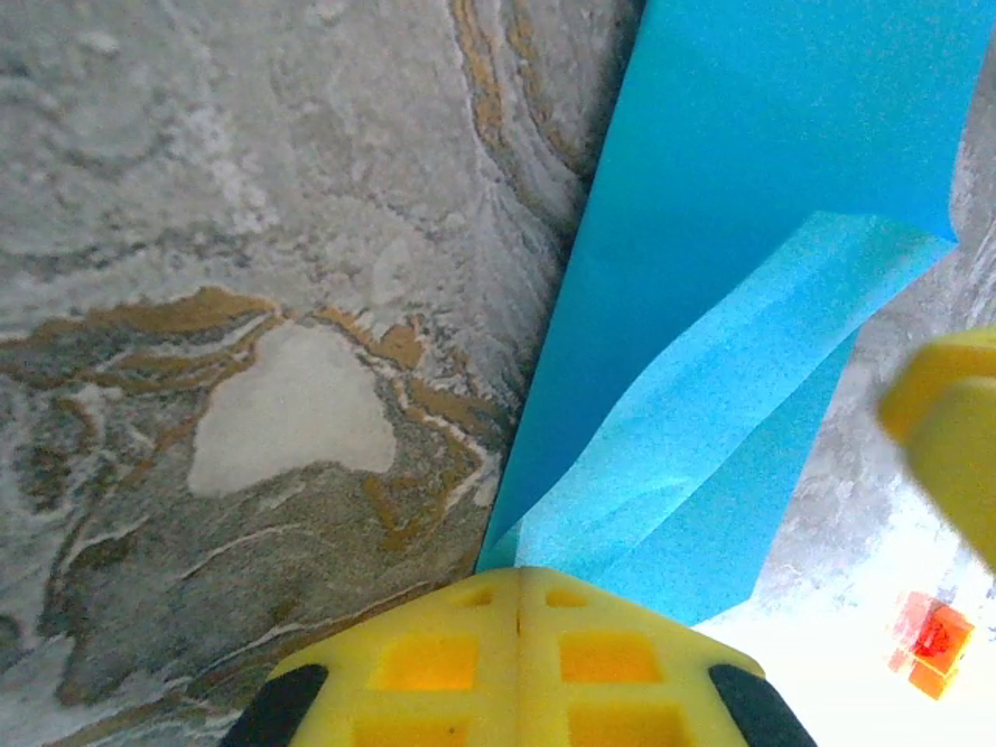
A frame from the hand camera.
Q: Compute the distance along the gripper's forward axis from the finger tips to the loosely cyan-blue paper sheet at x=772, y=185. A rough figure will do. Tell me briefly.
A: About 3 cm.
Q: how far is the loosely cyan-blue paper sheet at x=772, y=185 off the gripper centerline, left or right? A rough figure will do. Tell me briefly.
A: Just about 4 cm right.
Q: in gripper-cam coordinates, is the loosely cyan-blue paper sheet at x=772, y=185 an up move or a down move? Tell me briefly.
A: Move the hand up.
